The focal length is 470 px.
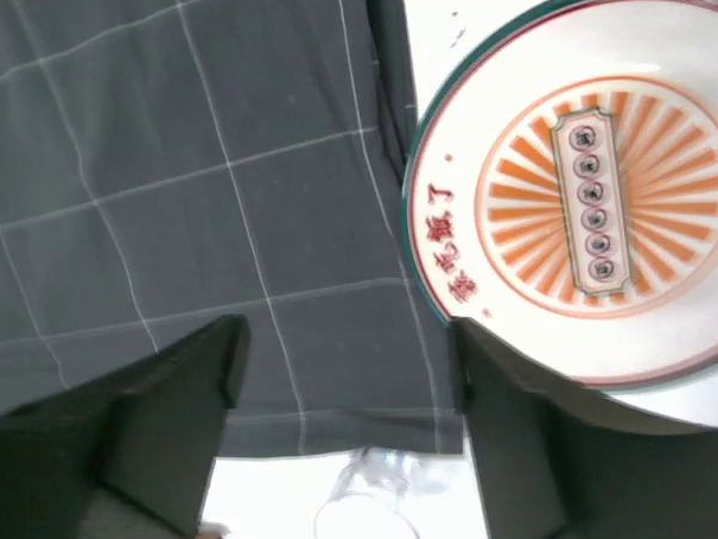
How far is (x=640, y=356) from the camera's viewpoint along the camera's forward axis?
0.250 m

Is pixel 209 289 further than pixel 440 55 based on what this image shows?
Yes

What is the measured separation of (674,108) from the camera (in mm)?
217

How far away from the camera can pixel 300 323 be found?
0.303 m

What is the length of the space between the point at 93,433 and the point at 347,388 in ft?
0.809

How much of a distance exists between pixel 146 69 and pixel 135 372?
23.5 cm

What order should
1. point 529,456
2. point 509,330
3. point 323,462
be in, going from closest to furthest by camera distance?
point 529,456
point 509,330
point 323,462

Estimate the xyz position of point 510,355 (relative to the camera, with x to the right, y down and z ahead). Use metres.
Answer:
(0.035, 0.020, 0.107)

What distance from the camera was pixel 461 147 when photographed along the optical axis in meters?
0.241

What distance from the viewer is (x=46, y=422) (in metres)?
0.067

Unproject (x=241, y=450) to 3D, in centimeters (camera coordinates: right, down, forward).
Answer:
(-8.8, 13.5, 34.7)

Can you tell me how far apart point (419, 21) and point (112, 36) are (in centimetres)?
17.7

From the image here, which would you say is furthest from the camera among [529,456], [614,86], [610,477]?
[614,86]

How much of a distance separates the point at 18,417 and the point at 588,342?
0.260 meters

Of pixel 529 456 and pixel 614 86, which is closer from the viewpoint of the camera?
pixel 529 456

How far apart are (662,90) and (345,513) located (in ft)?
1.106

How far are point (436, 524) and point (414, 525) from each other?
0.63 inches

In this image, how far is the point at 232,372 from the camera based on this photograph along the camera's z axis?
0.140 m

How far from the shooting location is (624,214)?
0.237m

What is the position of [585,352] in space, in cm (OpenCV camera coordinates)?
(12.7, 4.6, 25.8)

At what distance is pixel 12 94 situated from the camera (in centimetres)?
29.2

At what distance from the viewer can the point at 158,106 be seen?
0.278m

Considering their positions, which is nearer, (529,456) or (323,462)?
(529,456)
